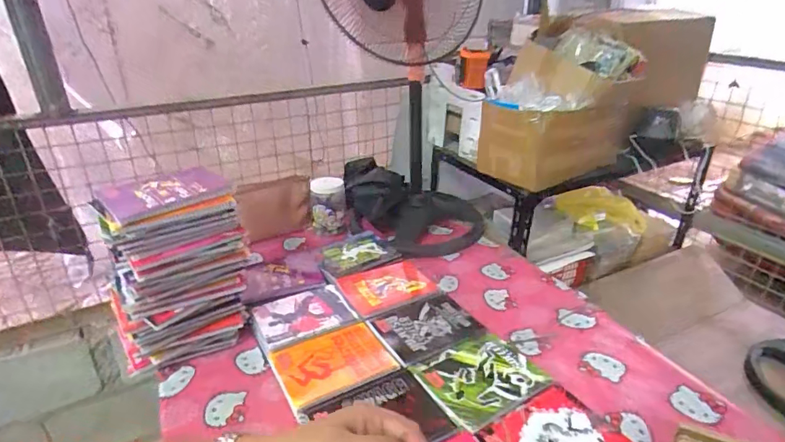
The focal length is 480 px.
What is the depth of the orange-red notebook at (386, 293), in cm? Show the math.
Edges: (334, 281), (438, 289)
True size ≈ 24.6 cm
Size in pixels = √((438 − 334)² + (289 − 281)²) = 104 px
Distance = focal length × true size / size in pixels = 480 × 24.6 / 104 = 113.5 cm
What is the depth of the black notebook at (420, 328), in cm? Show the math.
Edges: (370, 320), (486, 331)
True size ≈ 24.0 cm
Size in pixels = √((486 − 370)² + (331 − 320)²) = 117 px
Distance = focal length × true size / size in pixels = 480 × 24.0 / 117 = 98.5 cm
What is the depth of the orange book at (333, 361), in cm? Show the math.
Edges: (279, 385), (381, 341)
True size ≈ 20.8 cm
Size in pixels = √((381 − 279)² + (385 − 341)²) = 111 px
Distance = focal length × true size / size in pixels = 480 × 20.8 / 111 = 89.9 cm
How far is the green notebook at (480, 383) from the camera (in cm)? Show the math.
Edges: (409, 367), (551, 382)
True size ≈ 25.7 cm
Size in pixels = √((551 − 409)² + (382 − 367)²) = 143 px
Distance = focal length × true size / size in pixels = 480 × 25.7 / 143 = 86.3 cm
